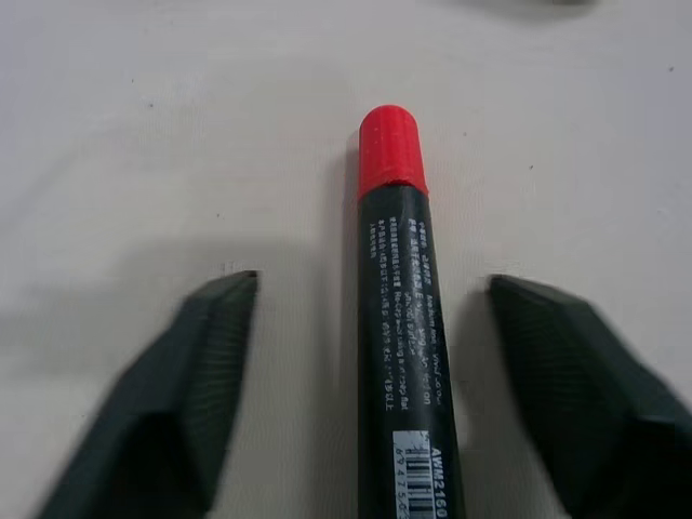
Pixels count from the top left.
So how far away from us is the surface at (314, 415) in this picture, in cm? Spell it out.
Nine centimetres.

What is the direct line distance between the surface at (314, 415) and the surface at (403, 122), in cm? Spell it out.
Seven centimetres.

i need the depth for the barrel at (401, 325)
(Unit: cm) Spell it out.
Eight centimetres.

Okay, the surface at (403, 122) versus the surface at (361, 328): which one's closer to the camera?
The surface at (361, 328).

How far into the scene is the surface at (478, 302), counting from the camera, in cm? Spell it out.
Ten centimetres.

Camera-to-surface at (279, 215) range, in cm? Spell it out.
Twelve centimetres.

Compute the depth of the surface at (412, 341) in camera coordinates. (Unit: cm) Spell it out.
Eight centimetres.

